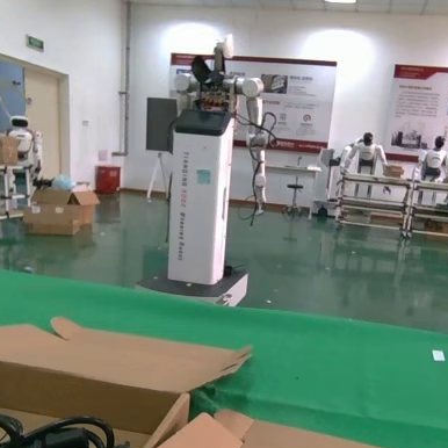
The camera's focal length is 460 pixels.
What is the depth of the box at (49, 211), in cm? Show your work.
Actual size: about 73.0 cm
Edges: (25, 210), (93, 214)
Size in the image = sqrt((93 - 25)^2 + (214 - 210)^2) = 68 px
Depth = focal length * actual size / size in the image = 460 * 73.0 / 68 = 493.8 cm
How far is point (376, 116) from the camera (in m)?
6.257
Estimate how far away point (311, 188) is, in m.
6.532
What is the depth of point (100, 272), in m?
3.723
